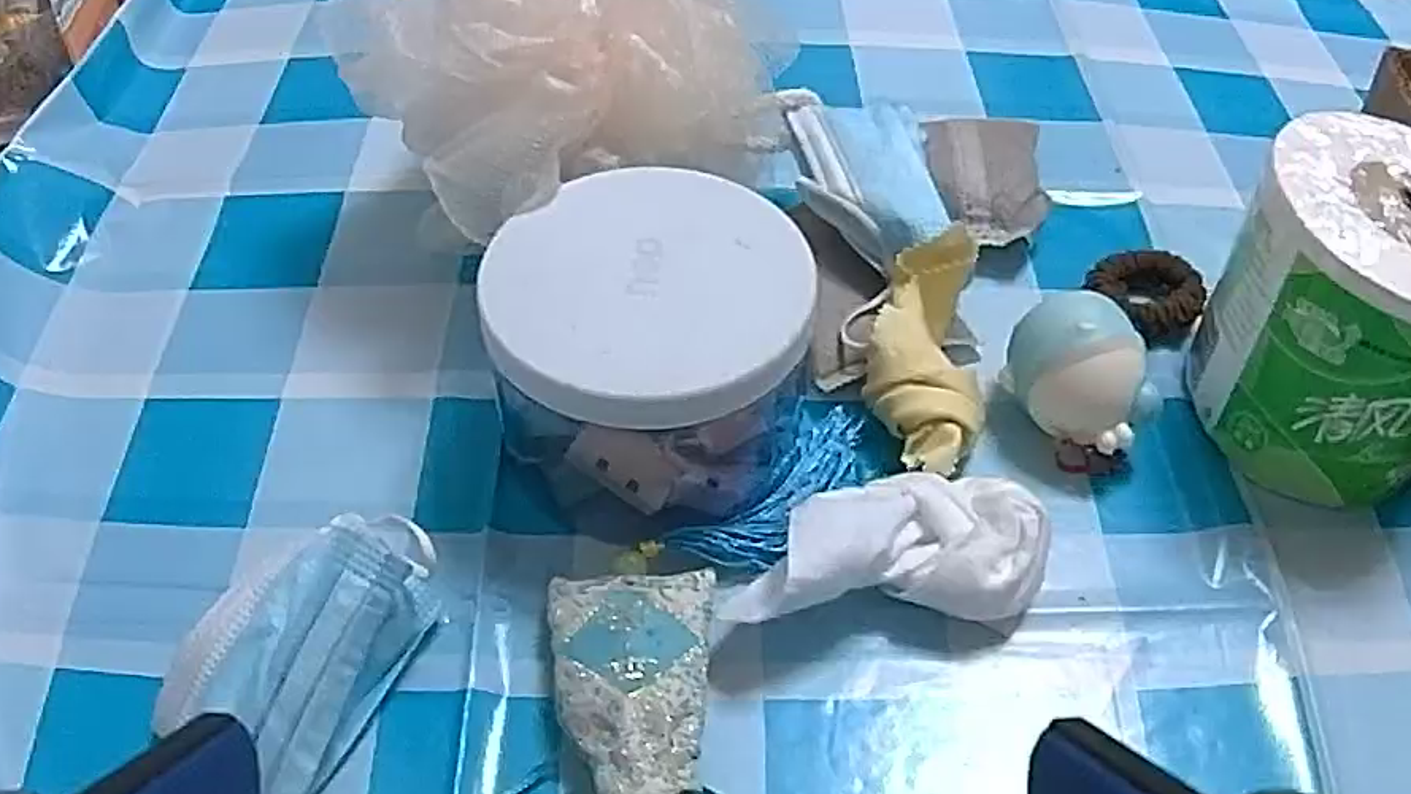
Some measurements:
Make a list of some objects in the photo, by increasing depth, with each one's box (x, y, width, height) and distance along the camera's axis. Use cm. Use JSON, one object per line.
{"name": "plastic jar with white lid", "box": [476, 168, 340, 369], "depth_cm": 32.4}
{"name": "crumpled white cloth", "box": [716, 472, 333, 157], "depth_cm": 32.6}
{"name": "blue and white ball toy", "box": [1003, 291, 156, 176], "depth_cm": 35.7}
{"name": "yellow plush toy", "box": [863, 225, 121, 251], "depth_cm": 36.4}
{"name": "blue face mask", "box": [786, 102, 165, 170], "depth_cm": 40.3}
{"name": "brown hair tie", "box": [1086, 249, 122, 96], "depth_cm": 42.5}

